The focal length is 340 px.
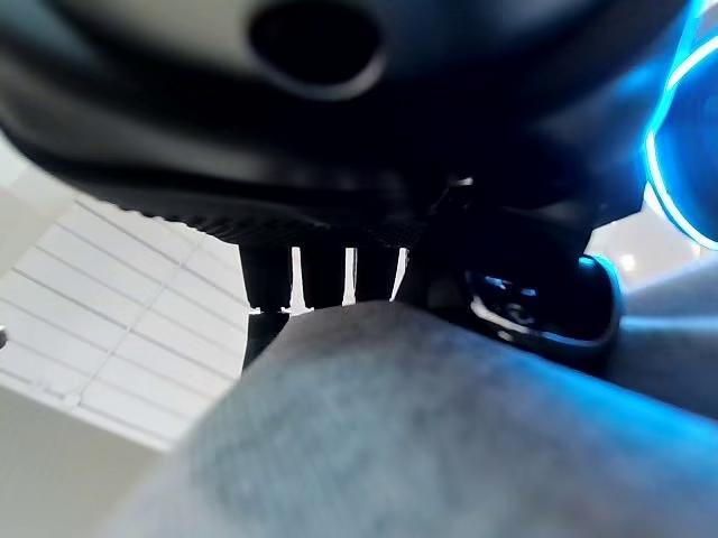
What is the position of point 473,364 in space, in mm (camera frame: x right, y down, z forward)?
(19, 16, 65)

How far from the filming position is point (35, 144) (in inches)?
2.09

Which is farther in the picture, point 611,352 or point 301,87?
point 611,352

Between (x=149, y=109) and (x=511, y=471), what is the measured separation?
2.96 inches

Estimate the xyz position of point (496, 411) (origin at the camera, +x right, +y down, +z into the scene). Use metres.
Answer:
(0.021, 0.022, 0.058)

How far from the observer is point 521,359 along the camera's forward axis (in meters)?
0.066

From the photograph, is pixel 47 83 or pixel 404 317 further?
pixel 404 317

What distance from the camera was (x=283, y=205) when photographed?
0.210 ft

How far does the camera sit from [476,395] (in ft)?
0.200

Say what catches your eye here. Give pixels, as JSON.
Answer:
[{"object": "grey-looking cloth", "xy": [426, 437]}]

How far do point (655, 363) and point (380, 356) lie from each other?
0.053 m

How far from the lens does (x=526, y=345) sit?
6.9cm

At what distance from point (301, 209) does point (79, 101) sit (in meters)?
0.034

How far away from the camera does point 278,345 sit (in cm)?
8.7

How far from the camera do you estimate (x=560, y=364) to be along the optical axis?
6.6 centimetres

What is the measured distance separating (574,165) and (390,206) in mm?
33

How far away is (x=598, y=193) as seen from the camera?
2.63 inches

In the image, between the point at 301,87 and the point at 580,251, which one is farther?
the point at 580,251
